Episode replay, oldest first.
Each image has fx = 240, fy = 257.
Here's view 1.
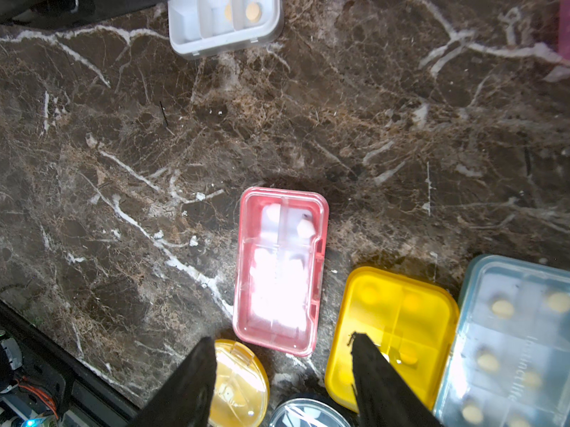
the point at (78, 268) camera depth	26.6 centimeters
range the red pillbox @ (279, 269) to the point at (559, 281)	16.6 centimeters
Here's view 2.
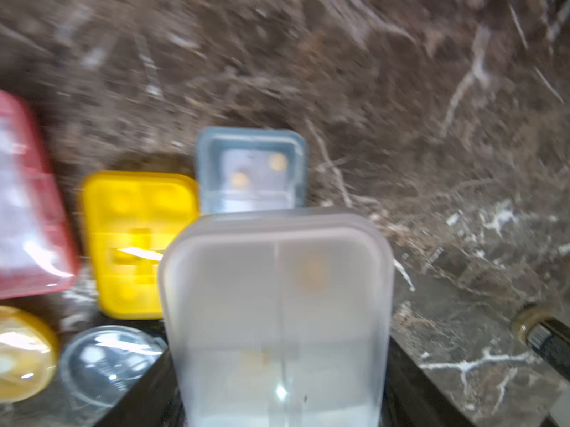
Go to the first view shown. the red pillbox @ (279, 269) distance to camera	18.6 centimeters
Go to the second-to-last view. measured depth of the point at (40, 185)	27.1 centimeters
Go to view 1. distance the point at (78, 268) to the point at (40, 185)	9.9 centimeters
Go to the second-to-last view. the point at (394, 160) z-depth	17.0 centimeters
